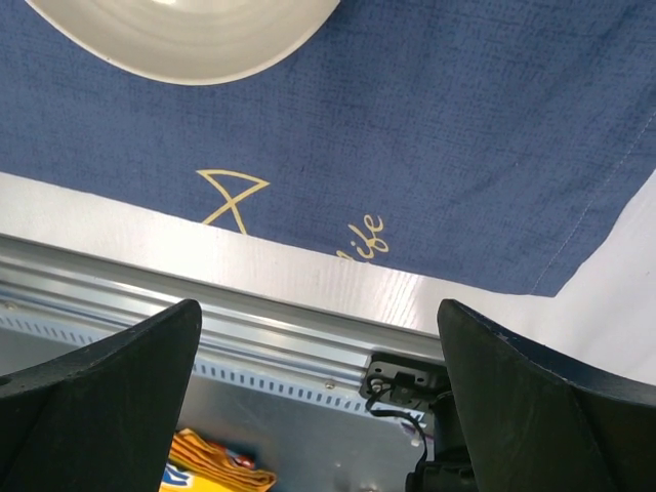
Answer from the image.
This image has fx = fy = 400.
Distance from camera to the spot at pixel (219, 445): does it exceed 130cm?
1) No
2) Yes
1) No

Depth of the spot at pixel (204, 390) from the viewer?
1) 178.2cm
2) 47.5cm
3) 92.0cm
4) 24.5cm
2) 47.5cm

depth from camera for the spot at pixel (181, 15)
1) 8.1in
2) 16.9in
1) 8.1in

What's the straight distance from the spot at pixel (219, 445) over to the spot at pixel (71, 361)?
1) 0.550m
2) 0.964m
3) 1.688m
1) 0.550m

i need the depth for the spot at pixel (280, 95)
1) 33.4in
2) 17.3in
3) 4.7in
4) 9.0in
4) 9.0in

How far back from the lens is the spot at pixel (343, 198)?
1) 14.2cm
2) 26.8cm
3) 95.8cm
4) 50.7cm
2) 26.8cm

